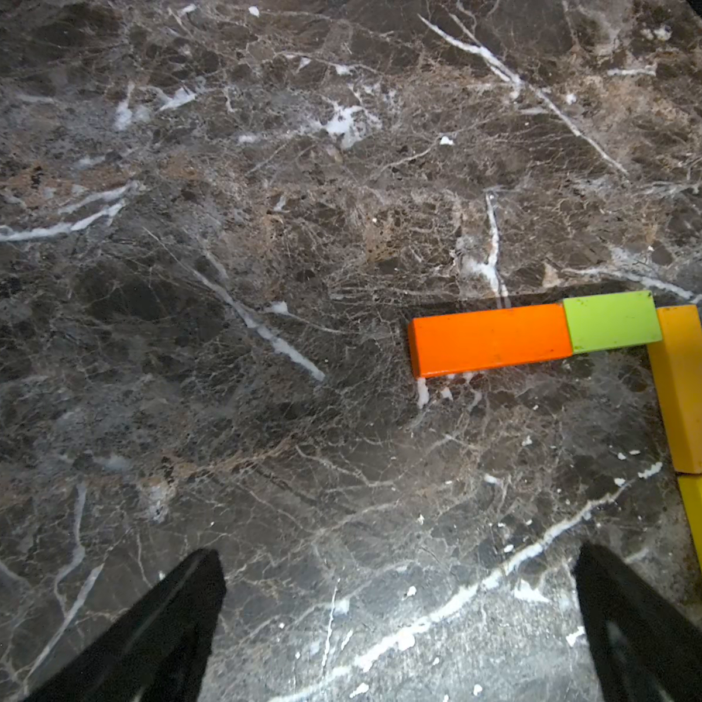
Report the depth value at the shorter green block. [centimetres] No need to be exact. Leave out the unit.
23
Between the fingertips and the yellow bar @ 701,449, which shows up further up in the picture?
the yellow bar @ 701,449
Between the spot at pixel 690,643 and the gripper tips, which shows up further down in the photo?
the spot at pixel 690,643
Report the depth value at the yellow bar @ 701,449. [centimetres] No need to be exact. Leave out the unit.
22
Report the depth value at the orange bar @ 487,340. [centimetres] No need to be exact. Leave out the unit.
21
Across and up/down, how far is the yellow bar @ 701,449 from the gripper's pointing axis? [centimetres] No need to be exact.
right 17, down 6
